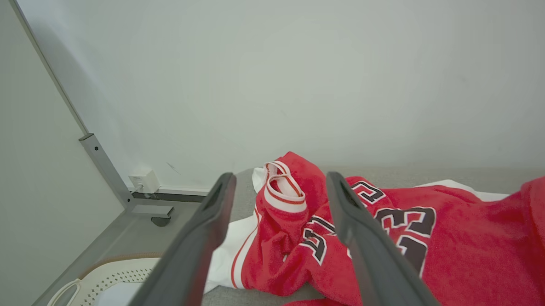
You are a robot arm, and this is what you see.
**Give the 3D distance separating the point at 310,85 and the garment near 463,261.**
About 18.3 in.

**Give the 3D distance separating the point at 496,125 and the point at 238,219.**
About 24.4 in.

**Give the 3D distance separating the point at 159,65 and the point at 362,70.**
About 21.9 in.

**Give the 3D distance separating the point at 431,107 and the point at 82,16.**
About 38.5 in.

